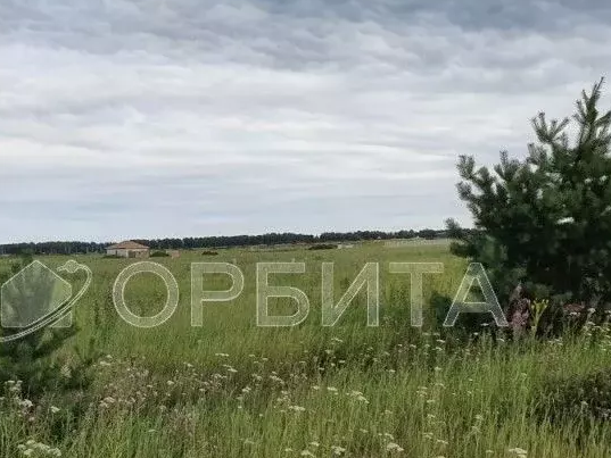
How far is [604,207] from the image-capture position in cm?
1126

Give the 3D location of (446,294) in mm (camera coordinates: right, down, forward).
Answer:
(2247, 1075, 12731)

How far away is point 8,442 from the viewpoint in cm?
465

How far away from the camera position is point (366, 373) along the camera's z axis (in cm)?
925

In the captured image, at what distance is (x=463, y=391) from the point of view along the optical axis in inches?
292

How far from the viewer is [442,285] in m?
15.5

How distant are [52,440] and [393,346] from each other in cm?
662

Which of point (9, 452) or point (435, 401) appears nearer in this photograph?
point (9, 452)

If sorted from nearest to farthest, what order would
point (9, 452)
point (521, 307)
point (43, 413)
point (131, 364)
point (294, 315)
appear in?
1. point (9, 452)
2. point (43, 413)
3. point (131, 364)
4. point (521, 307)
5. point (294, 315)

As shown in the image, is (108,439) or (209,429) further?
(209,429)

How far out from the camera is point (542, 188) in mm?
11338

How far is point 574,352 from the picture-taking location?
30.3ft

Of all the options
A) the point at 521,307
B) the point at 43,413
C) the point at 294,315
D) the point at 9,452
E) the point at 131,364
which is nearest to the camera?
the point at 9,452

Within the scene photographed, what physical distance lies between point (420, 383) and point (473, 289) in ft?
12.4

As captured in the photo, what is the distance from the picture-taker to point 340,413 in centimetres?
649

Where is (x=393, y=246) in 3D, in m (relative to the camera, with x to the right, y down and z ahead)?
(8.27, 1.73, 75.78)

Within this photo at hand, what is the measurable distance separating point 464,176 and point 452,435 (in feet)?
20.6

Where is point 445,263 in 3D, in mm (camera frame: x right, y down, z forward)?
(4302, 1095, 24677)

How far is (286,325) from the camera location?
12.6 meters

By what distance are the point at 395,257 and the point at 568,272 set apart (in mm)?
32311

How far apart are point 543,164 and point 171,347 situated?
596 centimetres

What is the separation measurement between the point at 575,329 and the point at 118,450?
8.41 m

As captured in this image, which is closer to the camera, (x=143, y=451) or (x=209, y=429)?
(x=143, y=451)
